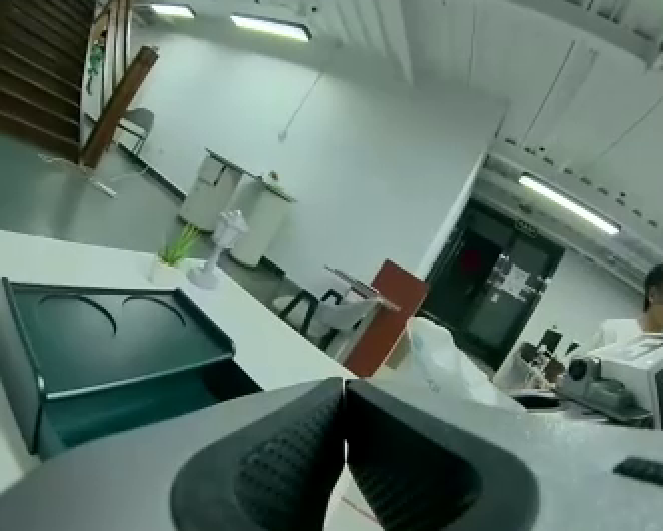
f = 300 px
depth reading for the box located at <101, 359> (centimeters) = 23
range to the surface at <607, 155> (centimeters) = 204
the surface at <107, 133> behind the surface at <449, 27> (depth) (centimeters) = 37
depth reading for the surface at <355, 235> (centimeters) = 275
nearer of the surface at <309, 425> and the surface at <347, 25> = surface at <309, 425>
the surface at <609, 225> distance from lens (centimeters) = 233
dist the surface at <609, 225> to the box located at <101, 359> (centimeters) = 366
